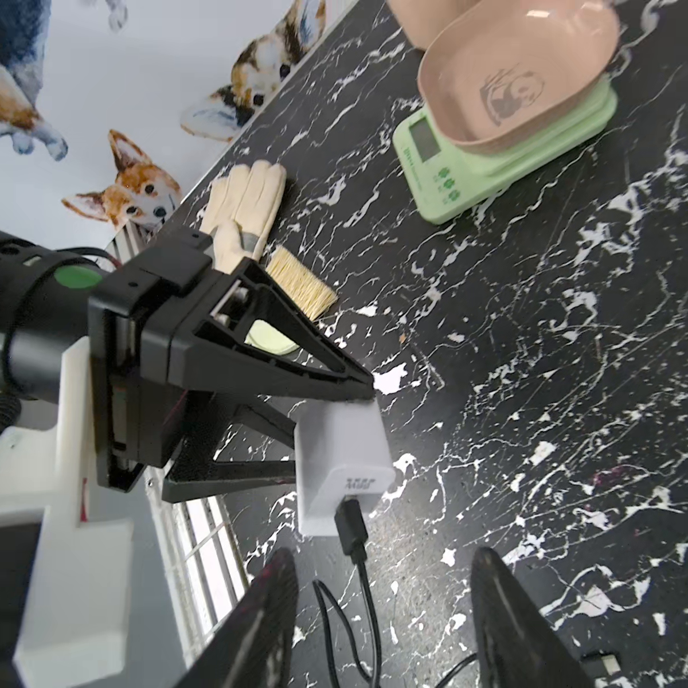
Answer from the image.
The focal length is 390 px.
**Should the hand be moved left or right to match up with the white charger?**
Left

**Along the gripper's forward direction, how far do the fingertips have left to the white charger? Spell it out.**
Fifty millimetres

